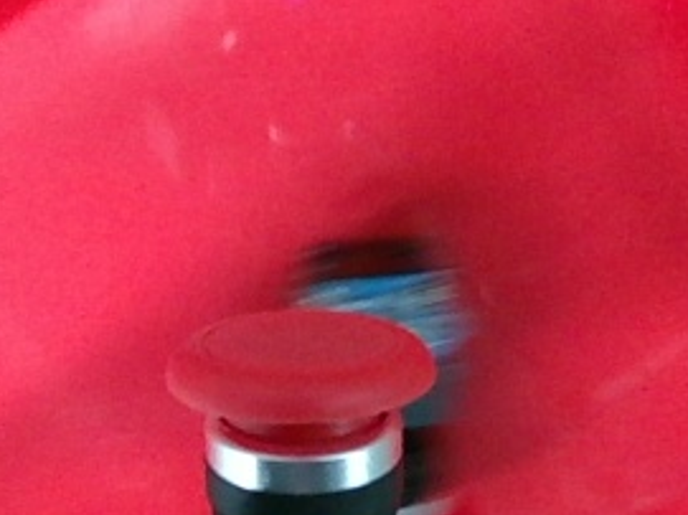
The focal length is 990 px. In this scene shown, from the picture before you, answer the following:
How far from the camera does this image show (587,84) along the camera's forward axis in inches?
9.16

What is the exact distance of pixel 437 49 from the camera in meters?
0.229

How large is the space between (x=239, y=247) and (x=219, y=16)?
2.20 inches

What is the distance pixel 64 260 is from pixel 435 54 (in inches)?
4.03

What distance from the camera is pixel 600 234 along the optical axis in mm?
245

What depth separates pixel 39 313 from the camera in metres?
0.246

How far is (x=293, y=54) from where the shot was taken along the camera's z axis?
22.8 cm

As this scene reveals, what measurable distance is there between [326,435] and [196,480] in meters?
0.126

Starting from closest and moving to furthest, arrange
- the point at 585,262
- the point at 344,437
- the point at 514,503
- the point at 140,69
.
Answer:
the point at 344,437 < the point at 140,69 < the point at 585,262 < the point at 514,503

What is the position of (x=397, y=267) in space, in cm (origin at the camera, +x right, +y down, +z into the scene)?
(1.3, 0.2, 23.7)

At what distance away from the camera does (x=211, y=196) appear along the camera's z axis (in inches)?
9.37

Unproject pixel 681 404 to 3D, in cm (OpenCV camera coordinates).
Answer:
(9.0, 3.9, 26.2)

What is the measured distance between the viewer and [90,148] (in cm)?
23.3

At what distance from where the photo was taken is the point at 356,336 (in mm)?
163

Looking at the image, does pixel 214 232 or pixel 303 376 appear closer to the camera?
pixel 303 376

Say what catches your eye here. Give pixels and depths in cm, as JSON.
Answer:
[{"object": "red-capped push-button switch", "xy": [300, 462], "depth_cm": 14.1}]

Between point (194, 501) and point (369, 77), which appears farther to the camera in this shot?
point (194, 501)

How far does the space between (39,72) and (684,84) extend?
15.1 cm
